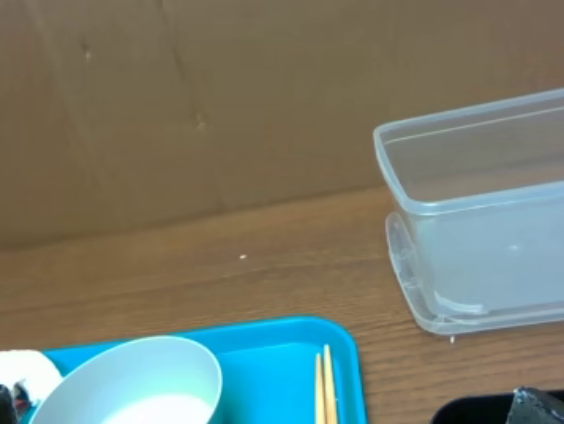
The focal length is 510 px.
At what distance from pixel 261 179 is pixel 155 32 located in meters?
0.207

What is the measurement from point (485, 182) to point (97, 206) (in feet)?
1.536

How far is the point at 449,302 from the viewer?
37.3 cm

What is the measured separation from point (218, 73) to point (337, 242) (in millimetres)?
232

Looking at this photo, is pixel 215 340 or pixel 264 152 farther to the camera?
pixel 264 152

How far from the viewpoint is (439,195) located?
49.9cm

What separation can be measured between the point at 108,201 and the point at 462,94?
0.448 meters

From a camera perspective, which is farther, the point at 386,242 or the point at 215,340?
the point at 386,242

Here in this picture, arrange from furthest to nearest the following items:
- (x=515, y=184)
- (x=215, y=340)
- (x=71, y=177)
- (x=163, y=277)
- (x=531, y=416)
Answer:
(x=71, y=177), (x=163, y=277), (x=515, y=184), (x=215, y=340), (x=531, y=416)

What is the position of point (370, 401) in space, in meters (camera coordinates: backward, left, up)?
(-0.333, -0.057, -0.123)

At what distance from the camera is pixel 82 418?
331 mm

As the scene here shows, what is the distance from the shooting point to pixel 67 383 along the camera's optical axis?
0.327 m

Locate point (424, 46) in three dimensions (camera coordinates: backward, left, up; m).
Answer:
(-0.557, -0.151, 0.176)

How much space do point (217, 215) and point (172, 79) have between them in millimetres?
177

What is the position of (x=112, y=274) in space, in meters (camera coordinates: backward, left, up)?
(-0.569, 0.191, -0.071)

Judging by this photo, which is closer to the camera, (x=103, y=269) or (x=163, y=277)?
(x=163, y=277)

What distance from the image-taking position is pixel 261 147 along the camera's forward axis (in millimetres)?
616

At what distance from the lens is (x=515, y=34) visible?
1.797 feet

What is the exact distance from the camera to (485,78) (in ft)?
1.868

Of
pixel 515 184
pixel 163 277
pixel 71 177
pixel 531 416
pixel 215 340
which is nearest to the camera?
pixel 531 416

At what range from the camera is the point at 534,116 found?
1.535 feet

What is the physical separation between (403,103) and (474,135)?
12.8 cm

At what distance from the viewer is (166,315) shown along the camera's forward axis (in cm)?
47.3
